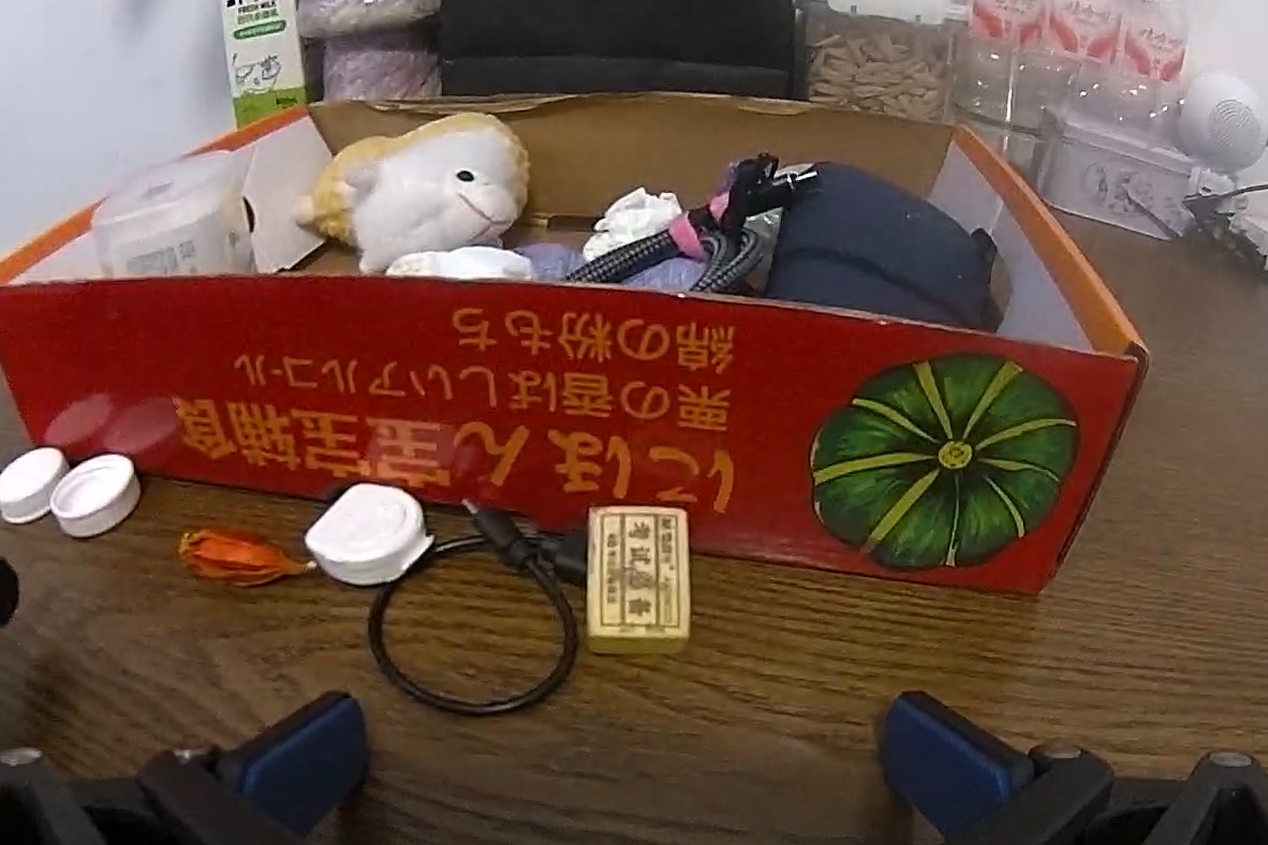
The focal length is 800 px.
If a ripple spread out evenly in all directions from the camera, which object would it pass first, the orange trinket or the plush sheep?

the orange trinket

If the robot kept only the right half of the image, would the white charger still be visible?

no

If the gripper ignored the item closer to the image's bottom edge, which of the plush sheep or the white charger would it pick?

the plush sheep

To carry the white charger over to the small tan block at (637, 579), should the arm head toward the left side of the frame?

no

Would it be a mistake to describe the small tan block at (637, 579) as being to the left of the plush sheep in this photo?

yes

